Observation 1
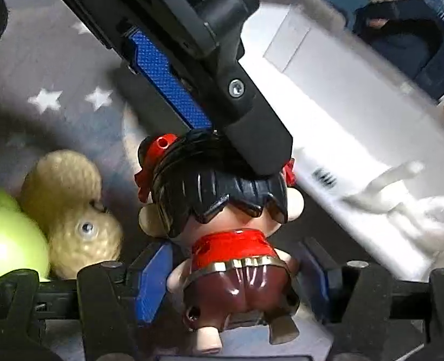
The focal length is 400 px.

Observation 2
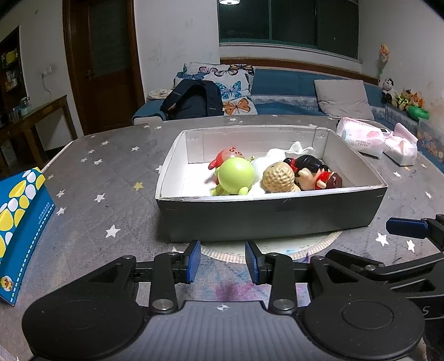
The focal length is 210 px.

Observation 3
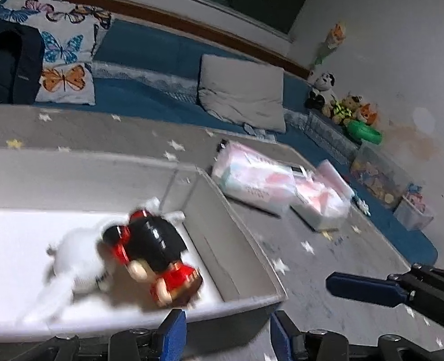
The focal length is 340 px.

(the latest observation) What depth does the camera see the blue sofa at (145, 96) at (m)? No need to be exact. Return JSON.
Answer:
{"estimate_m": 1.72}
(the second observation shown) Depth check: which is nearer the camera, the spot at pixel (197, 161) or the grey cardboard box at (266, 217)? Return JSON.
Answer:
{"estimate": "grey cardboard box at (266, 217)"}
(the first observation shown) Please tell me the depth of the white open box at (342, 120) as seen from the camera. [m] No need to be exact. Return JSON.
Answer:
{"estimate_m": 0.37}
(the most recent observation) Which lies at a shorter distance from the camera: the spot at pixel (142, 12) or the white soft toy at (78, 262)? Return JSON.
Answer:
{"estimate": "white soft toy at (78, 262)"}
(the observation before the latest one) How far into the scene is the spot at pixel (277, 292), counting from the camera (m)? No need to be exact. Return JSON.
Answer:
{"estimate_m": 0.07}
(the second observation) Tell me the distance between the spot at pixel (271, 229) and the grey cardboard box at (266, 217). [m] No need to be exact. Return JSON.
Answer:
{"estimate_m": 0.02}
